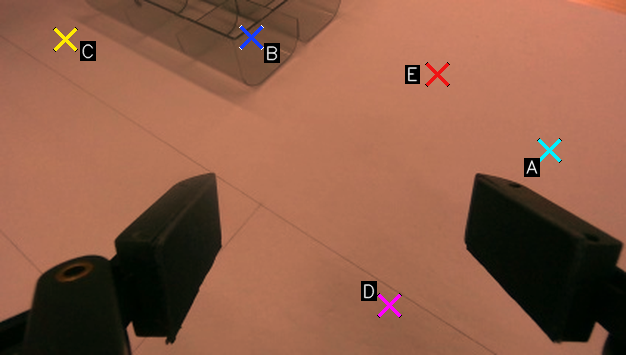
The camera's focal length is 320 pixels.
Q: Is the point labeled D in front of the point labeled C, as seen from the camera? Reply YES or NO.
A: YES
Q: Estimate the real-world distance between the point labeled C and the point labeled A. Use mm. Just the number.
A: 371
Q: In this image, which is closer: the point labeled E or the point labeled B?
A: point labeled B
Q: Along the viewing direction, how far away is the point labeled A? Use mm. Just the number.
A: 197
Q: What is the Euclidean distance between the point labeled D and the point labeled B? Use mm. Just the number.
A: 173
